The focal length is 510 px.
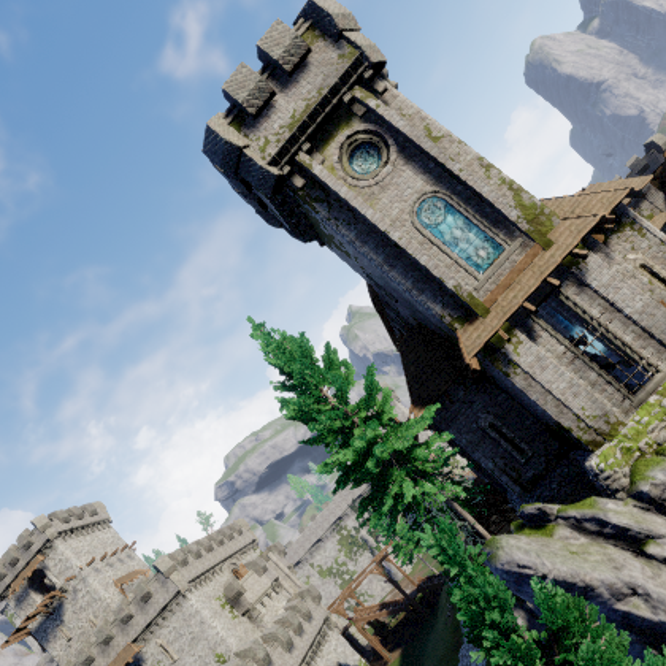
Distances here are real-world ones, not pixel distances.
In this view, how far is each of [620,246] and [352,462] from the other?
14523mm

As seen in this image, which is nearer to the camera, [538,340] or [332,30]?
[538,340]

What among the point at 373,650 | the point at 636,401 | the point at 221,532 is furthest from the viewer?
the point at 221,532

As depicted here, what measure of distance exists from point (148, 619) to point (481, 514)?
38.1 metres

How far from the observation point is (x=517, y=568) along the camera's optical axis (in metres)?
15.8

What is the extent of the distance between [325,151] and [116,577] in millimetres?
57006

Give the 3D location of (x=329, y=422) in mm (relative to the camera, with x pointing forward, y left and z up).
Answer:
(17956, 133, -3299)

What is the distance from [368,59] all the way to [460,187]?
20.8 feet

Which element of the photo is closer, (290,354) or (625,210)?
(290,354)

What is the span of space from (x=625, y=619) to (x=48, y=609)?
62600 millimetres

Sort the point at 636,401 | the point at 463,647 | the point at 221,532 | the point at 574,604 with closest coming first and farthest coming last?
the point at 574,604 → the point at 636,401 → the point at 463,647 → the point at 221,532

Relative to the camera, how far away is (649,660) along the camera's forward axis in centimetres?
692

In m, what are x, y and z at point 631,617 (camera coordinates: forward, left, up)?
(13.80, -8.83, -8.41)

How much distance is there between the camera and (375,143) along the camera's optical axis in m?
21.8

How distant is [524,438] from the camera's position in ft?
69.5

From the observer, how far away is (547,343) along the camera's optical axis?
62.0 feet

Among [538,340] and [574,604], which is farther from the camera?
[538,340]

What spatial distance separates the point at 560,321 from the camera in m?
36.1

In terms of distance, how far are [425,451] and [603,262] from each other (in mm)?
9507

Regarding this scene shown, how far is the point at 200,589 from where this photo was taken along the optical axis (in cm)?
4844

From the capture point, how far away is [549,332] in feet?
61.9

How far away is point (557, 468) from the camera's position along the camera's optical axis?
20.6 meters

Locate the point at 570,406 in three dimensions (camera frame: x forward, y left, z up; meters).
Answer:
(18.11, -8.64, -2.76)
